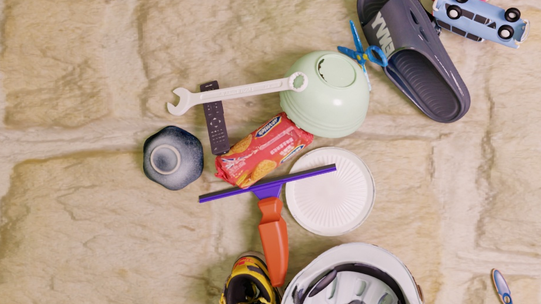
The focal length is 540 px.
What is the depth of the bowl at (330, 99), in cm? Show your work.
Edges: (279, 94), (370, 94)
Physical size across the line of sight: about 14.3 cm
Size in the image = 370 - 279 = 91 px
Distance from the camera = focal length * physical size / size in the image = 540 * 14.3 / 91 = 84.9 cm
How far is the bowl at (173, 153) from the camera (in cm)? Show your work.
Edges: (173, 125), (173, 190)
Physical size across the line of sight: about 11.0 cm
Size in the image = 190 - 125 = 65 px
Distance from the camera = focal length * physical size / size in the image = 540 * 11.0 / 65 = 91.4 cm
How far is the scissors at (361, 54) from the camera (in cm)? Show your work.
Edges: (349, 21), (385, 67)
Physical size across the line of sight: about 9.6 cm
Size in the image = sqrt((385 - 349)^2 + (67 - 21)^2) = 58 px
Distance from the camera = focal length * physical size / size in the image = 540 * 9.6 / 58 = 89.4 cm
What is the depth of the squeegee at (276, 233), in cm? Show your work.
Edges: (199, 201), (336, 167)
Physical size across the line of sight: about 23.7 cm
Size in the image = sqrt((336 - 199)^2 + (201 - 167)^2) = 141 px
Distance from the camera = focal length * physical size / size in the image = 540 * 23.7 / 141 = 90.8 cm
